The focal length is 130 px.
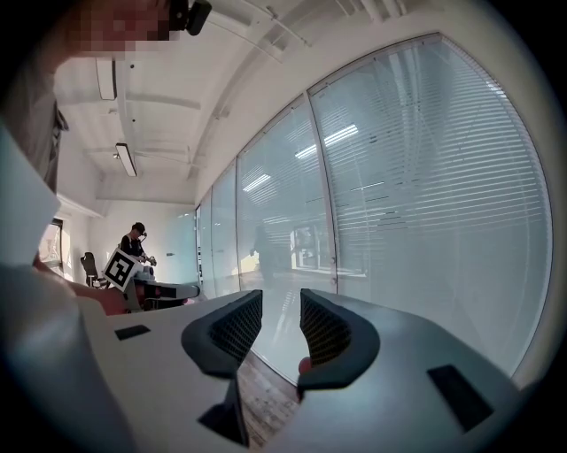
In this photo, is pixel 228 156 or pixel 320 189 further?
pixel 228 156

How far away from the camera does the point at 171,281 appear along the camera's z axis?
2.946 m

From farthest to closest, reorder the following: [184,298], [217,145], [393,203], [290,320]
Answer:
1. [217,145]
2. [290,320]
3. [393,203]
4. [184,298]

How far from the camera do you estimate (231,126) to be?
1781 mm

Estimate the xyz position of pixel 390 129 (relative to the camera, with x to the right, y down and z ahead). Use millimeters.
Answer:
(502, -446, 441)

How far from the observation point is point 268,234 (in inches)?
41.21

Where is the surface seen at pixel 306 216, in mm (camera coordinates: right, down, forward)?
(147, -54, 782)

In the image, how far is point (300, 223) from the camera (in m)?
0.819

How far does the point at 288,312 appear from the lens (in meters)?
0.865

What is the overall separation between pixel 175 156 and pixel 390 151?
4.027 meters

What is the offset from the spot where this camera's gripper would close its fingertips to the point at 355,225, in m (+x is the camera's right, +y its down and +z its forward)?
(0.357, -0.054, 0.485)

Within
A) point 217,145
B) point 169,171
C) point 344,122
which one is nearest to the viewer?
point 344,122

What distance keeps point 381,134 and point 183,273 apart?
15.391 feet

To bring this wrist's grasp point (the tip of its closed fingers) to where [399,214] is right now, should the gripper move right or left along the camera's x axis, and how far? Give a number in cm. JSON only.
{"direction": "right", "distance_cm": 49.1}

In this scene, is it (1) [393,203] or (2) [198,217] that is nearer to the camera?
(1) [393,203]

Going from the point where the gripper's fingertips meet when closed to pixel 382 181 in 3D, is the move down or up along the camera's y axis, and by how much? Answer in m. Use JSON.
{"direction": "up", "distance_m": 0.247}

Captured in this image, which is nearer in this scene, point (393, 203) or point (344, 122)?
point (393, 203)

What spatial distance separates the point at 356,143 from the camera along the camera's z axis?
1.867 feet

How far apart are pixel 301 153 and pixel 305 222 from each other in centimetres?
46.0

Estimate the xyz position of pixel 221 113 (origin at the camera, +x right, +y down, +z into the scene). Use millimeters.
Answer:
(-1076, -2002, 1863)

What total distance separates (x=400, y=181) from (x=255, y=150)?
4.065 ft

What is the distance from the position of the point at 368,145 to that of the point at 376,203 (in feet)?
0.949

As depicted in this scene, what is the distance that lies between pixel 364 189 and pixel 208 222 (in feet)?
8.616

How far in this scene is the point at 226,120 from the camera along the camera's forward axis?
2.029 meters

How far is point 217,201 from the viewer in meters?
2.053

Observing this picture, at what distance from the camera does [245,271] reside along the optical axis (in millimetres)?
1302

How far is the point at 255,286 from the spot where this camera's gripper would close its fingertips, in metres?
1.208
